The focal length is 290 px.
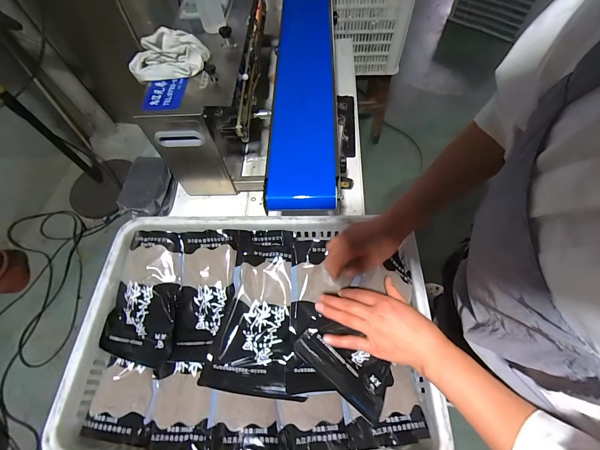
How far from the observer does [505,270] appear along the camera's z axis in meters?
0.234

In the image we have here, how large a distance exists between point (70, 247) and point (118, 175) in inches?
18.47

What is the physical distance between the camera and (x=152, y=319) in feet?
1.785

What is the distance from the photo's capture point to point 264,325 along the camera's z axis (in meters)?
0.492

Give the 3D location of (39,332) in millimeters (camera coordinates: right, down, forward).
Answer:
(-1192, 490, 1319)

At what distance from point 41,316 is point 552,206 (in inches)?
73.55

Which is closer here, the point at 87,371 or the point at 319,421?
the point at 319,421

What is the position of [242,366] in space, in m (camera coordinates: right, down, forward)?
(-0.096, 0.236, 0.480)

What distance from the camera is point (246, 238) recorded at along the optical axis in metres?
0.571

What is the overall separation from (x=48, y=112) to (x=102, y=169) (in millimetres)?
397

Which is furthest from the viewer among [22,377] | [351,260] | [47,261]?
[47,261]

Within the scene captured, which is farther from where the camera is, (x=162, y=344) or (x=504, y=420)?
(x=162, y=344)

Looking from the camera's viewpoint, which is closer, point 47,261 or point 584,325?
point 584,325

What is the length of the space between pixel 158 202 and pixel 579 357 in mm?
764

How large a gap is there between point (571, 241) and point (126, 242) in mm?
681

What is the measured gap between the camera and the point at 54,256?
1.501 metres

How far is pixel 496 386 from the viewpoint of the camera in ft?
1.032

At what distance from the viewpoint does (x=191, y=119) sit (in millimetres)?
539

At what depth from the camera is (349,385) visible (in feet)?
1.378

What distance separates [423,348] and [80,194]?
1818 mm

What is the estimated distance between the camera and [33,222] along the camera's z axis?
156.5cm

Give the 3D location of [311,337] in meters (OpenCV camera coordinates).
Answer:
(0.017, 0.162, 0.414)

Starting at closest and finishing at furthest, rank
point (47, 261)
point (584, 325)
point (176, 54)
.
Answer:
point (584, 325), point (176, 54), point (47, 261)
